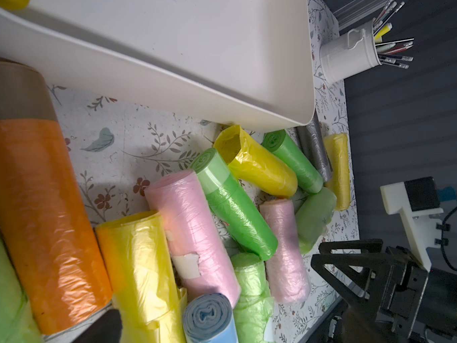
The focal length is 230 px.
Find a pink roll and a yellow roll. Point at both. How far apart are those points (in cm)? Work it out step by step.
Pink roll: pixel (287, 276), depth ≈ 30.5 cm
Yellow roll: pixel (256, 166), depth ≈ 26.8 cm
Difference across the image ≈ 14.4 cm
Depth difference = 30.5 - 26.8 = 3.7 cm
Total distance = √(difference across the image² + depth difference²) = √(14.4² + 3.7²) = 14.9 cm
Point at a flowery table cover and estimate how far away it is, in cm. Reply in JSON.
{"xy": [129, 143], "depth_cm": 20.7}
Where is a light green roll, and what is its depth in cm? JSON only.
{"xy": [254, 308], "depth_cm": 24.4}
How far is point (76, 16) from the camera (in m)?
0.18
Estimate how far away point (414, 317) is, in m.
0.20
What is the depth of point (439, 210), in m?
0.22
